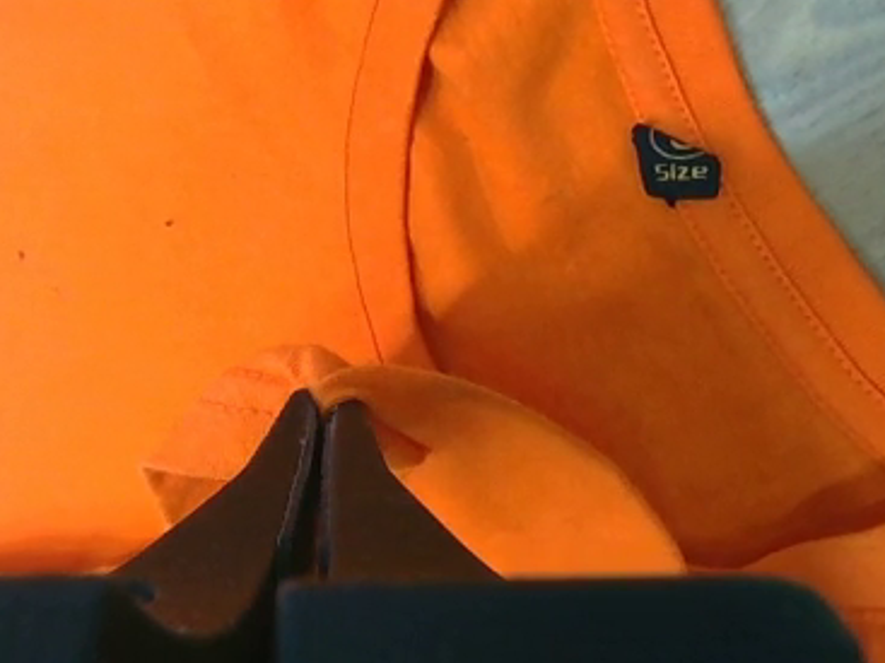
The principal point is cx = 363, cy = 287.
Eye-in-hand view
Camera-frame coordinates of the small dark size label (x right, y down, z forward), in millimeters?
61, -22, 182
